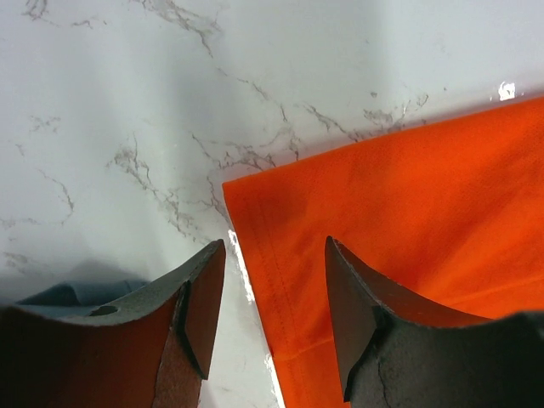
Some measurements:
For the log: distance between pixel <356, 199> and pixel <112, 57>?
(A) 136 millimeters (B) 75 millimeters
Answer:
A
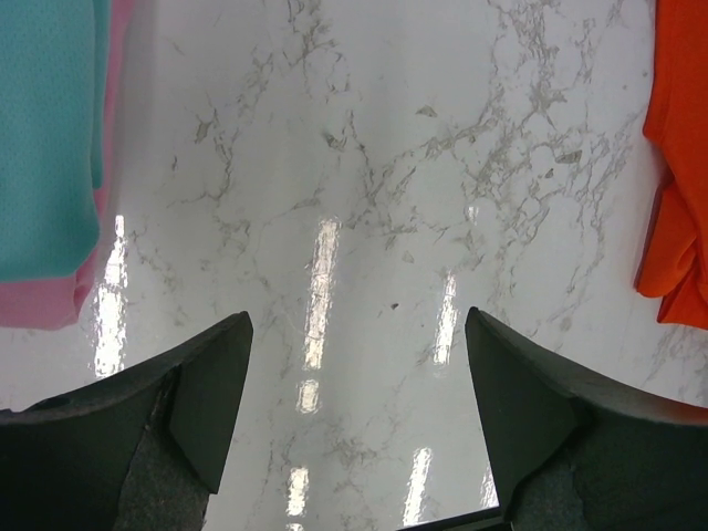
For the log: distance between pixel <68, 312> and pixel <101, 457>?
(A) 240 millimeters (B) 462 millimeters (C) 65 millimeters (D) 125 millimeters
Answer:
D
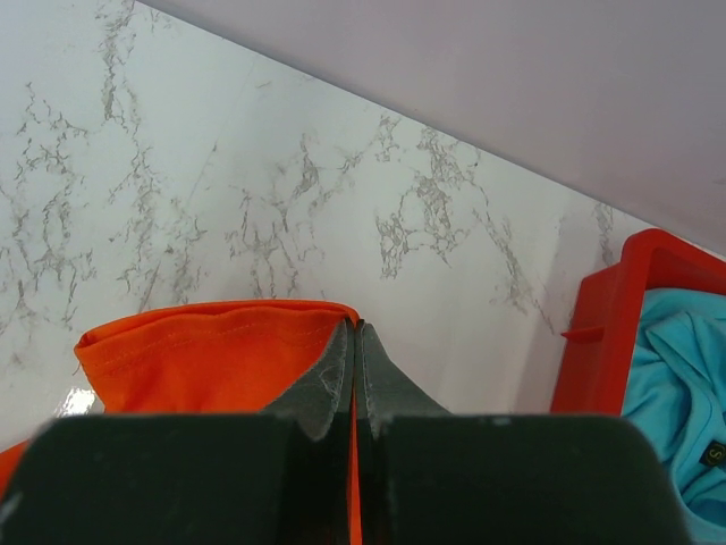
For the log: distance between pixel <407, 443> and pixel <506, 325>?
(A) 330 millimeters (B) 164 millimeters
Answer:
A
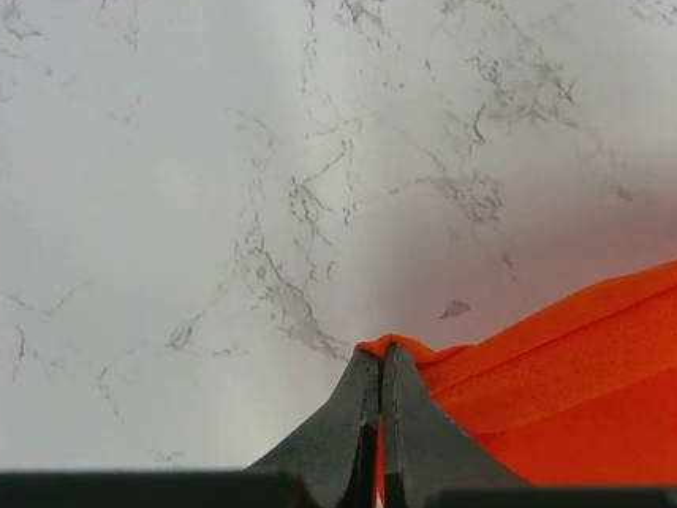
For the log: distance between pixel <46, 128> and pixel <408, 163>?
(A) 73 millimeters (B) 154 millimeters (C) 17 millimeters (D) 35 millimeters
Answer:
B
